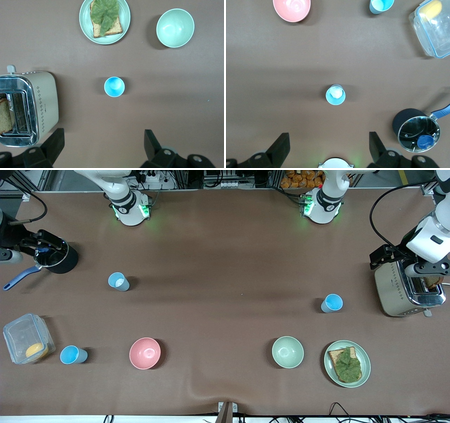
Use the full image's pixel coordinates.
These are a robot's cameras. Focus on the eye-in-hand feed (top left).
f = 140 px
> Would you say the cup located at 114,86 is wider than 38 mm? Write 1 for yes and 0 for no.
1
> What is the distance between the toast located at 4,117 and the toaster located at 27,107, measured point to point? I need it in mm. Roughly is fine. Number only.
89
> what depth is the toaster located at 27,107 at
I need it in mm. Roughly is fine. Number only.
438
